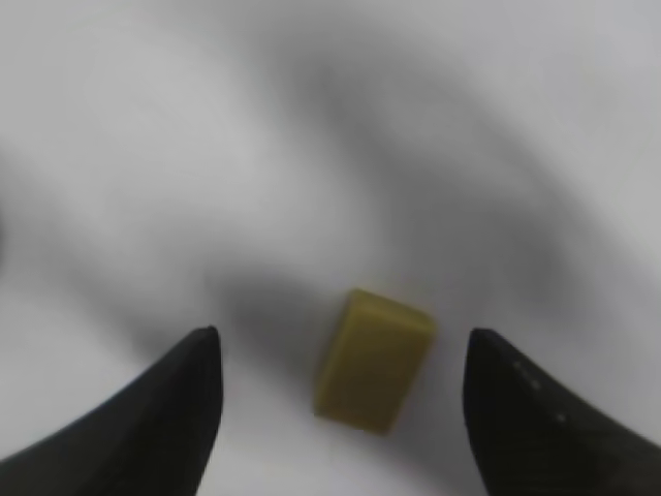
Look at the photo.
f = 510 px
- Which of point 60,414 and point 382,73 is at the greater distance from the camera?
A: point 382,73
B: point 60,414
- B
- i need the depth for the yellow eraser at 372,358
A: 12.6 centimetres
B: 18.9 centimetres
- A
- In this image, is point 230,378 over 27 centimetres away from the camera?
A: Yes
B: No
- B
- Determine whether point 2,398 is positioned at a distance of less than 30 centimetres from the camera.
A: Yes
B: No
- A
